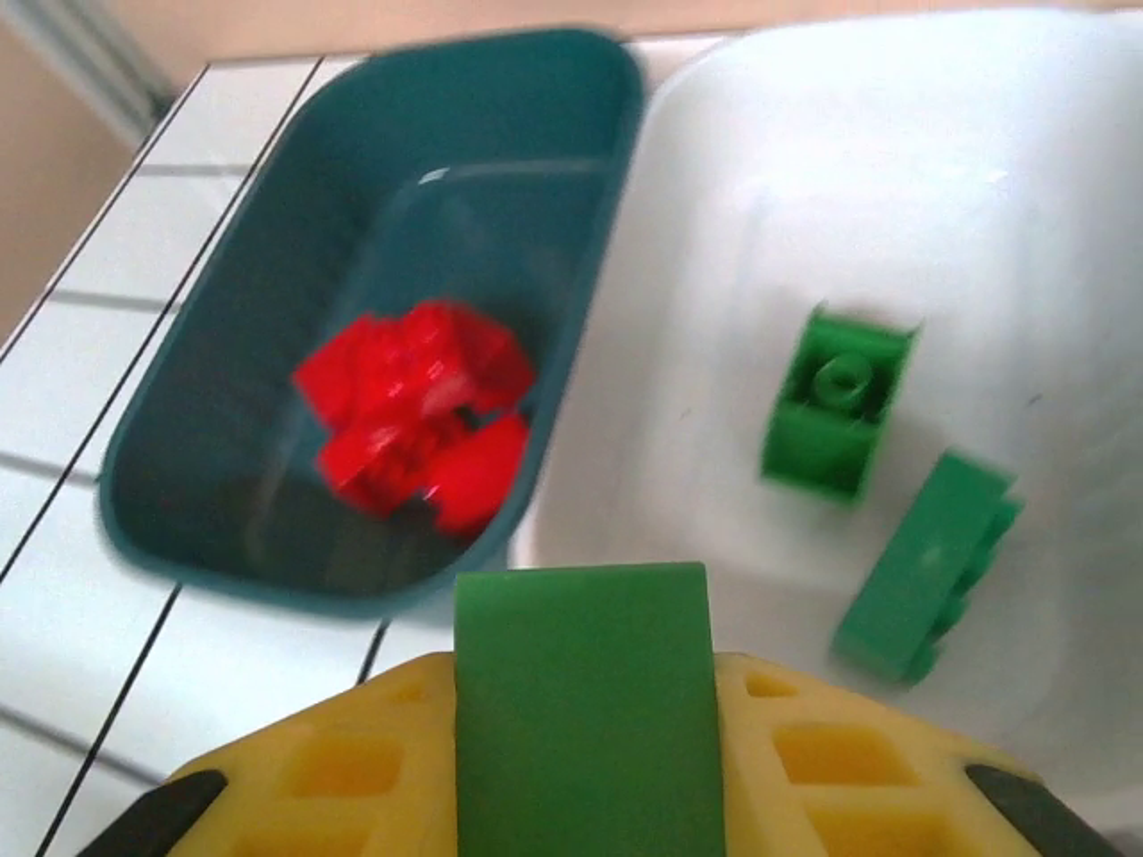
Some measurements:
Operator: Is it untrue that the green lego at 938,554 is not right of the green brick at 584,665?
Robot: Yes.
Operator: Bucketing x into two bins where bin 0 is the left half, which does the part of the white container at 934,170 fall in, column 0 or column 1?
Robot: Column 1.
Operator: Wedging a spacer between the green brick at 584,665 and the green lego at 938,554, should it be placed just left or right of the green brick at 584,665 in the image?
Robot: Right.
